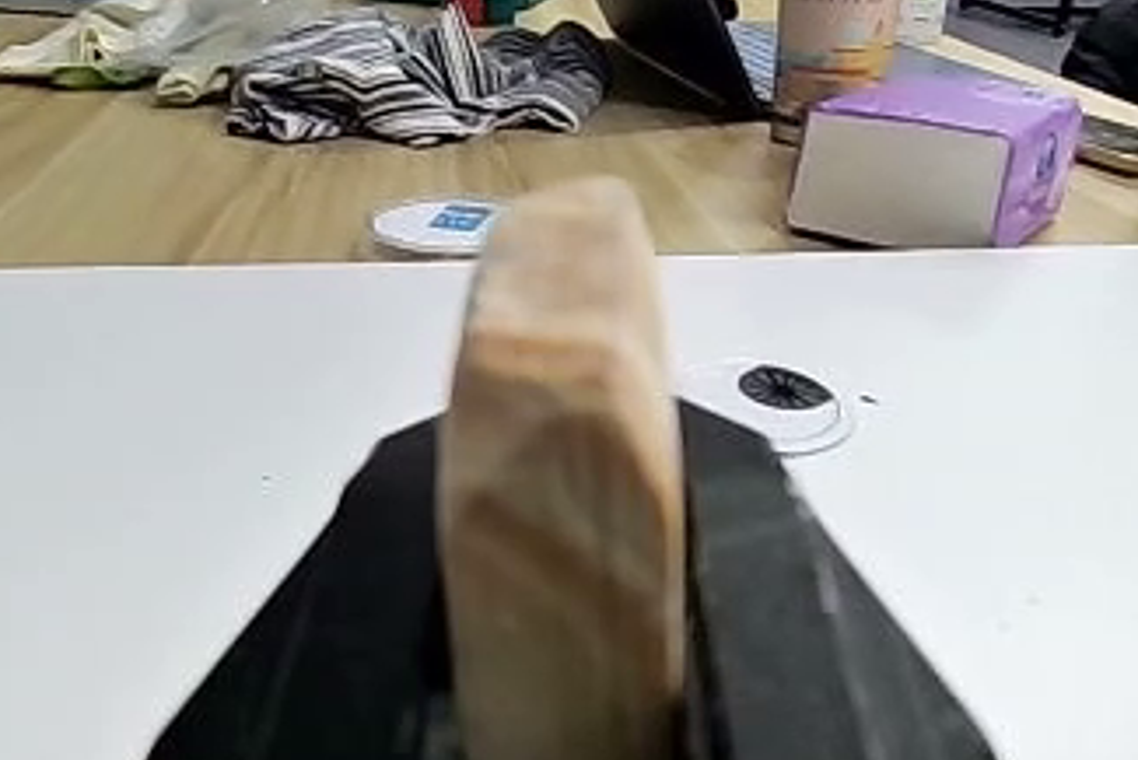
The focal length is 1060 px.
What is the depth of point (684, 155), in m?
0.506
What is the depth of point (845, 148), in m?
0.409
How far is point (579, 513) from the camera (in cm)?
5.9
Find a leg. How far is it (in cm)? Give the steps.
Location: (565, 429)
Edges: (448, 638), (682, 632)
Span in pixels = sqrt((682 - 448)^2 + (638 - 632)^2) = 234 px
Actual span: about 1.4 cm
Depth = focal length * actual span / span in pixels = 1060 * 1.4 / 234 = 6.3 cm
